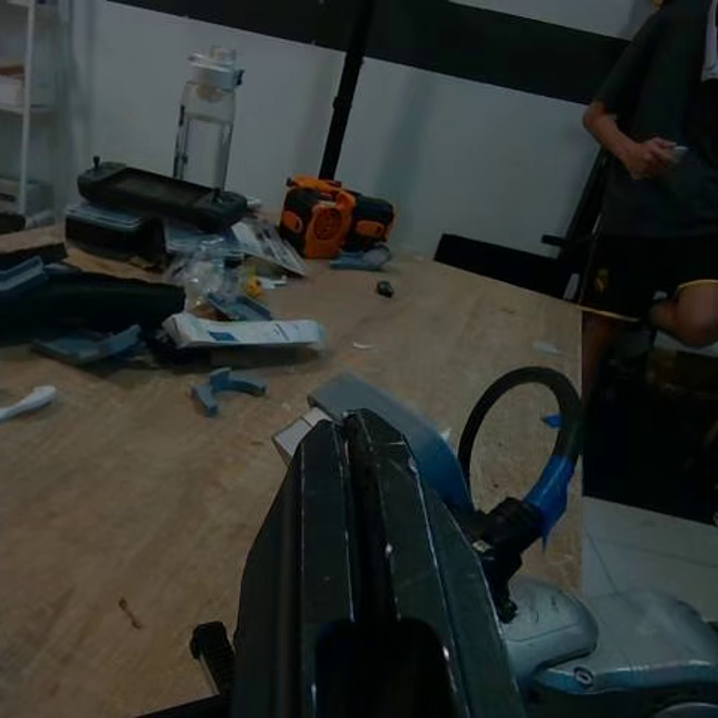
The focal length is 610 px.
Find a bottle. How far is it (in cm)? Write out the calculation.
Position in the image: (208, 105)
Edge pixels: (179, 111), (234, 120)
Size in the image = √((234 − 179)² + (120 − 111)²) = 56 px
Physical size ≈ 7.4 cm
Distance = focal length × physical size ÷ size in the image = 610 × 7.4 ÷ 56 = 80.6 cm
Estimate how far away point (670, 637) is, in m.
0.220
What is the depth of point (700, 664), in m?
0.210
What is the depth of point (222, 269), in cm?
63.1
